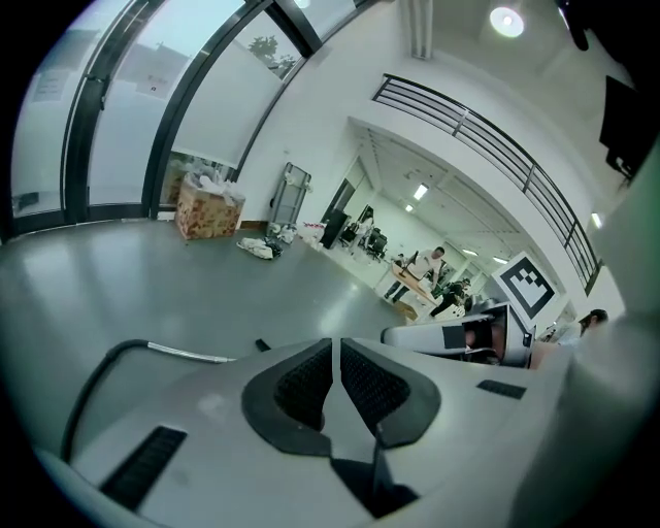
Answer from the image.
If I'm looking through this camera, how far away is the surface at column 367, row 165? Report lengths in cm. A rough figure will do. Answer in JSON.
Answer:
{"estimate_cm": 435}
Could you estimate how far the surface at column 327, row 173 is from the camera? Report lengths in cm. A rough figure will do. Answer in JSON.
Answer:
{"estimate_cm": 281}
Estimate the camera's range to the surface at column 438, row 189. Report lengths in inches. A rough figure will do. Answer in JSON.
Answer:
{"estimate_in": 116}
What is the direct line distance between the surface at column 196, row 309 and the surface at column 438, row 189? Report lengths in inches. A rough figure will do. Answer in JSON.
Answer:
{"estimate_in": 174}
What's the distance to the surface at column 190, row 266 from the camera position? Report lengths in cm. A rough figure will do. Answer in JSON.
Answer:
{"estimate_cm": 97}
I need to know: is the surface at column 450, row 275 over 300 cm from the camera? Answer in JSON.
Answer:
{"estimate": true}
